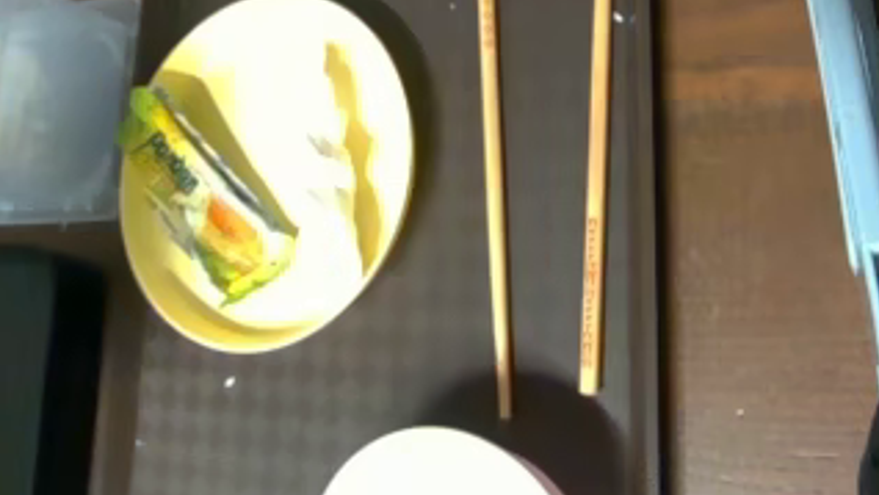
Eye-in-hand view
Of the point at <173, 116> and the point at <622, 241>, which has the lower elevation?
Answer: point at <622, 241>
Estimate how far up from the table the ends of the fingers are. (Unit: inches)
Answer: 11
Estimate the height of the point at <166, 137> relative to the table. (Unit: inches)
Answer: 1
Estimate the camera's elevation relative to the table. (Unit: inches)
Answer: 15
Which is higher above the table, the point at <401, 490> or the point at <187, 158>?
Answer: point at <401, 490>
